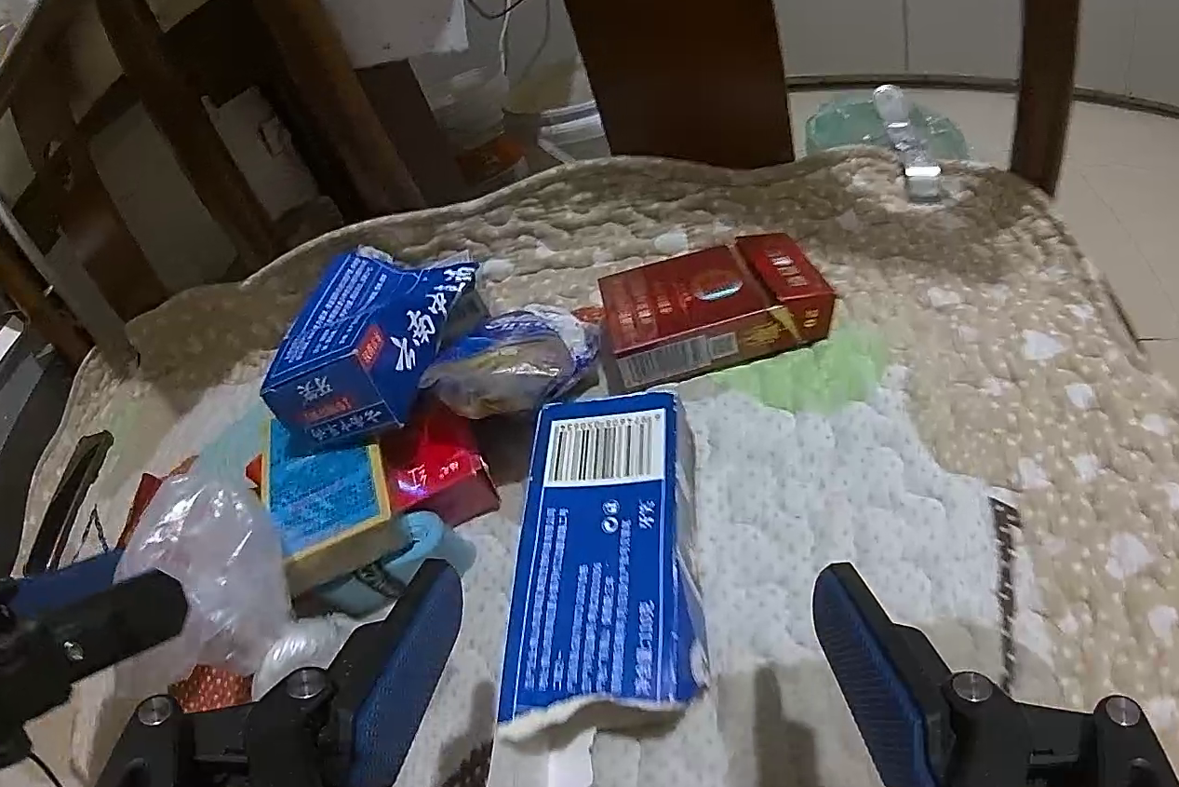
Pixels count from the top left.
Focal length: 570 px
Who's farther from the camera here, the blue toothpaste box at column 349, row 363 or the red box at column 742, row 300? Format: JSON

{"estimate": "red box"}

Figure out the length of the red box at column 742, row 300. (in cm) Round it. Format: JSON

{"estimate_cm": 9}

